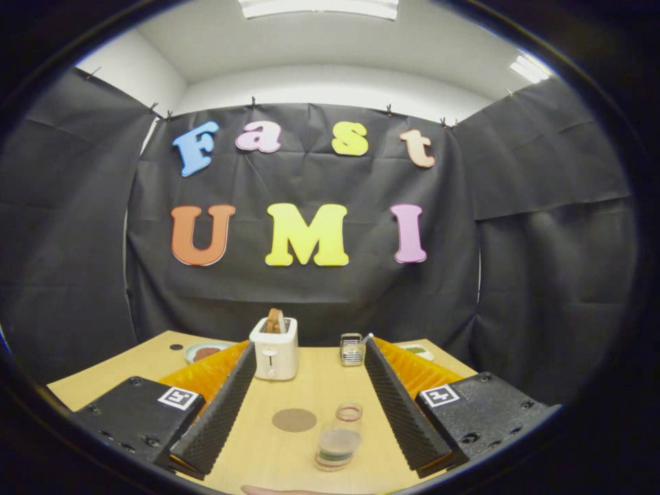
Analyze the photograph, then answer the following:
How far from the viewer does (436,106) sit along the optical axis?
1212 mm

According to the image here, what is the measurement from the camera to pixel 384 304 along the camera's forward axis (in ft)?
3.016

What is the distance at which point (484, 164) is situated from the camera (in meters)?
0.932

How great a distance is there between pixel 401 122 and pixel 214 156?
1077 millimetres

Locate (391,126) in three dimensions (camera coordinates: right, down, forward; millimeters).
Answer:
(374, -806, 1098)

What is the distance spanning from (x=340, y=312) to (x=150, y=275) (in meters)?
0.881

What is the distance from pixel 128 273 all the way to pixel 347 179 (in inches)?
46.92

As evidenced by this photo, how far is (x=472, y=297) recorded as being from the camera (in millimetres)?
968

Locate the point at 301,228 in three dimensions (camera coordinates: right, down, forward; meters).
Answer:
(-0.118, -0.091, 0.930)

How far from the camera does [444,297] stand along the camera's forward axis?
958 millimetres

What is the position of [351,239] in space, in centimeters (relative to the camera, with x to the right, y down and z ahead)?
(9.2, -3.8, 94.7)

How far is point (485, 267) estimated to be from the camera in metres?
0.953

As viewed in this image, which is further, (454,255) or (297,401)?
(454,255)

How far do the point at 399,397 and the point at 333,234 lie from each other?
879 mm

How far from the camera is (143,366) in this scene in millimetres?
415

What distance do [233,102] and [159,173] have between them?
28.23 inches

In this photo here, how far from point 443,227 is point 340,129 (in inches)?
30.61

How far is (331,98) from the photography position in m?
1.122

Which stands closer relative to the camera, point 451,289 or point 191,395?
point 191,395

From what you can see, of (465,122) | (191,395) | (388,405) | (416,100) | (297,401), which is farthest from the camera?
(416,100)

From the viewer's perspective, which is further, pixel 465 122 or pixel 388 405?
pixel 465 122

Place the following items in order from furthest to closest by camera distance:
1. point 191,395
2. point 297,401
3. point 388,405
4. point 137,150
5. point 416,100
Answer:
1. point 416,100
2. point 137,150
3. point 297,401
4. point 388,405
5. point 191,395

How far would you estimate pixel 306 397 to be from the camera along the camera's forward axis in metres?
0.426
